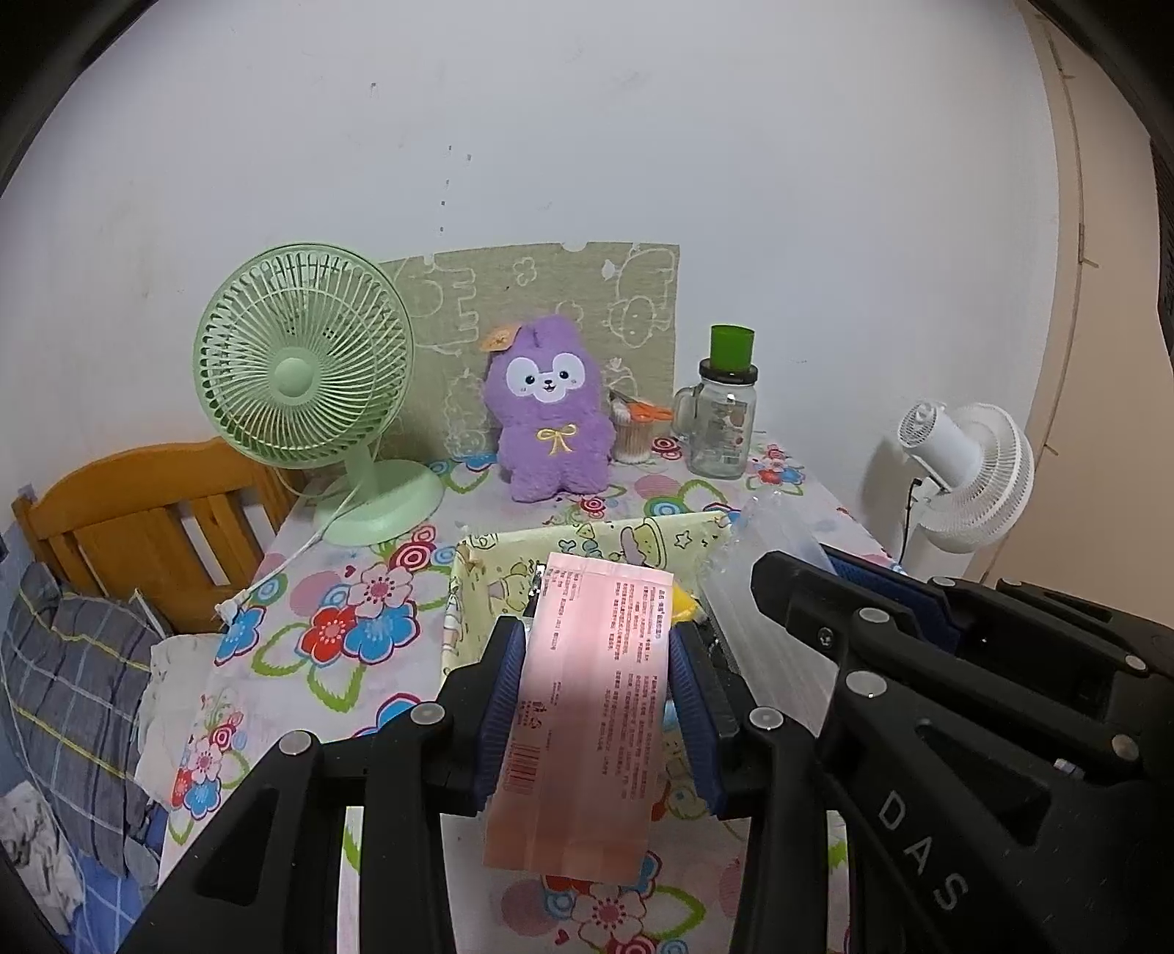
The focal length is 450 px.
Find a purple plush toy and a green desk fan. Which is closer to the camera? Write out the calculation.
Purple plush toy: at (551, 412), depth ≈ 49.4 cm
Green desk fan: at (301, 368), depth ≈ 30.3 cm
Comparison: 30.3 < 49.4
Closer to the camera: green desk fan
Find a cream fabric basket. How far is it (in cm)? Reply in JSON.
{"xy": [470, 588], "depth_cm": 29.1}
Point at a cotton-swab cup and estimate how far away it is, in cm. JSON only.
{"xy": [632, 434], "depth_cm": 57.1}
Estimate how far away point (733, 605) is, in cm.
13.9
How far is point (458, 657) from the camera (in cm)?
23.2
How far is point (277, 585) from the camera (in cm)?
39.7
